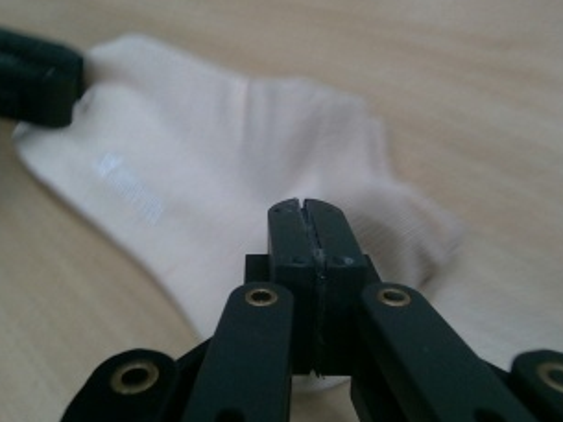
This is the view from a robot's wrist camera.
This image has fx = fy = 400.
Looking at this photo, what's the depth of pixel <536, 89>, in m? 0.150 m
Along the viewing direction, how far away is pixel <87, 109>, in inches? 7.2 in
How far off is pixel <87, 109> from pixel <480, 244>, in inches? 6.8 in
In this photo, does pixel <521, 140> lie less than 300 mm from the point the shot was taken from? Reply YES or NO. YES
